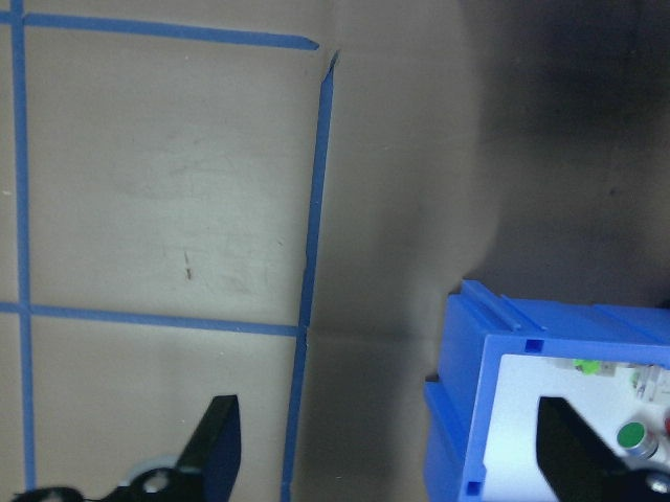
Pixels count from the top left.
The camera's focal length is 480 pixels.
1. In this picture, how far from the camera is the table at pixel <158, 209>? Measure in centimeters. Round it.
40
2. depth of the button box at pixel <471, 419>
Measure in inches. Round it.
12
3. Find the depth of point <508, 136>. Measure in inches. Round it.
15
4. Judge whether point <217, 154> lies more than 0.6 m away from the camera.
No.
